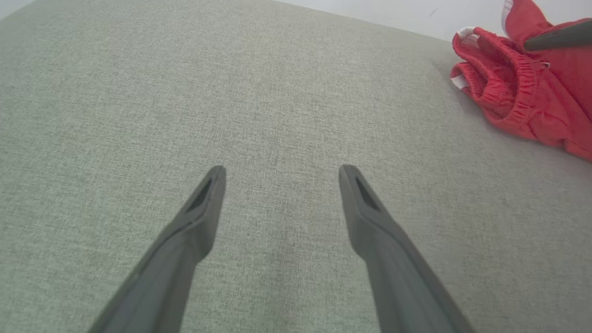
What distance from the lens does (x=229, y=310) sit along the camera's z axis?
0.470 feet

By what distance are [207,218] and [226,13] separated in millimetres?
320

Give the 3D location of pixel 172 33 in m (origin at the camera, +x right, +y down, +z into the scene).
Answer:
(-0.124, -0.136, 0.271)

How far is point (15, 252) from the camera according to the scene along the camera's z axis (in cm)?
13.4

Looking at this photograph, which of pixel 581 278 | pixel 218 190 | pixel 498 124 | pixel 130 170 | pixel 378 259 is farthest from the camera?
pixel 498 124

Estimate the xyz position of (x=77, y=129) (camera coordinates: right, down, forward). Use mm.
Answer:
(-153, -26, 181)

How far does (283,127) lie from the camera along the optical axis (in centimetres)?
21.5

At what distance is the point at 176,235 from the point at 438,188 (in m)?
0.20

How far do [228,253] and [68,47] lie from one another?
24.3 cm

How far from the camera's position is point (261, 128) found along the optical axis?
0.694 feet

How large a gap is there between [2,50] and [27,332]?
0.26 m

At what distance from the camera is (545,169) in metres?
0.25

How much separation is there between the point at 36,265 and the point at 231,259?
0.10 m

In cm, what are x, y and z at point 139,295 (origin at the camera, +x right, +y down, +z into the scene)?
(-3.5, 2.9, 5.9)

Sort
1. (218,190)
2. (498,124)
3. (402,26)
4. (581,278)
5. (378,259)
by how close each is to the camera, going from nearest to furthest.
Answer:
(378,259) < (218,190) < (581,278) < (498,124) < (402,26)

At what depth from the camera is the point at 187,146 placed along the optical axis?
19.0 cm

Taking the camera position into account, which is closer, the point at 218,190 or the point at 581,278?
the point at 218,190

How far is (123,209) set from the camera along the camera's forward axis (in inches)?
6.22

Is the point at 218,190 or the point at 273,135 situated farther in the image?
the point at 273,135

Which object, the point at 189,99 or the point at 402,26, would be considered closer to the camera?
the point at 189,99

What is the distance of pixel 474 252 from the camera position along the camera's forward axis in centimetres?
19.0

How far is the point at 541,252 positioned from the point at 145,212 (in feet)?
0.90

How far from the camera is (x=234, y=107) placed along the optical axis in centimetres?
21.9
